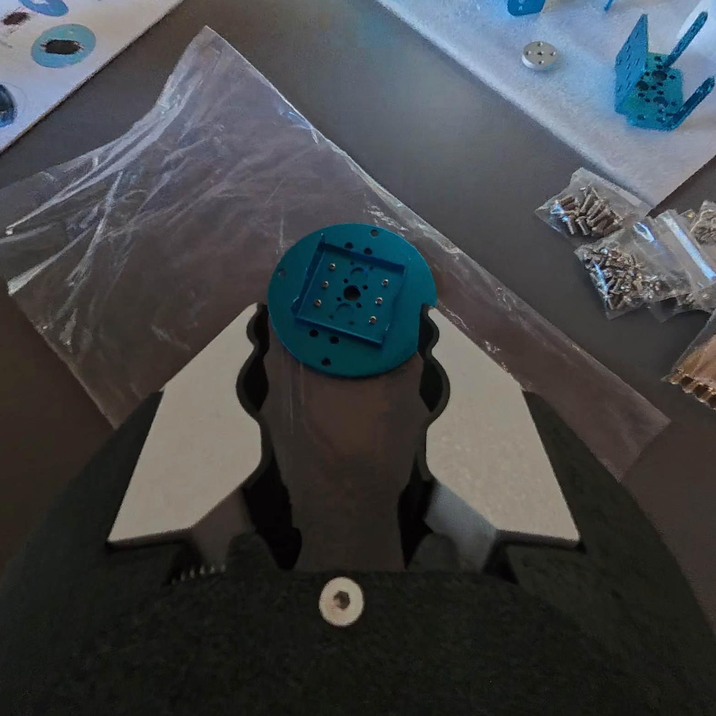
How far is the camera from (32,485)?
152 mm

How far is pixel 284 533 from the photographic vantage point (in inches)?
5.83

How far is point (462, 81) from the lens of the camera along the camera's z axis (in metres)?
0.220

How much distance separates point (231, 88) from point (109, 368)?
179 millimetres

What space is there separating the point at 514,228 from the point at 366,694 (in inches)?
7.81

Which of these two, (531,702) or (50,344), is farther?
(50,344)

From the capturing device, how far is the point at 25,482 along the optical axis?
15.2cm

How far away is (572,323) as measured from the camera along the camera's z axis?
6.96 inches

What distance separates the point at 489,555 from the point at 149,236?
0.202 metres

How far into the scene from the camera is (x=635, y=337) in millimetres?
175

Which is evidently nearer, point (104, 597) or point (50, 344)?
point (104, 597)

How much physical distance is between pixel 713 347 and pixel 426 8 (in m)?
0.258

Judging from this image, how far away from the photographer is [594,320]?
0.177m

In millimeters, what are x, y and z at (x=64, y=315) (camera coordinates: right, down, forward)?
(-141, -21, 173)

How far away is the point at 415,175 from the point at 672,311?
0.142m

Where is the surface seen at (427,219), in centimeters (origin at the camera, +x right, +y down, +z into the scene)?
(3.6, -7.4, 19.2)

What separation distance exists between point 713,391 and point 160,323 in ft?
0.820

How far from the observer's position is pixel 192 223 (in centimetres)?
18.9

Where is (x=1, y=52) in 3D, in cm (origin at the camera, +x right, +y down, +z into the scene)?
(-22.6, -19.4, 22.1)

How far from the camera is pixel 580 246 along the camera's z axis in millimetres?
186
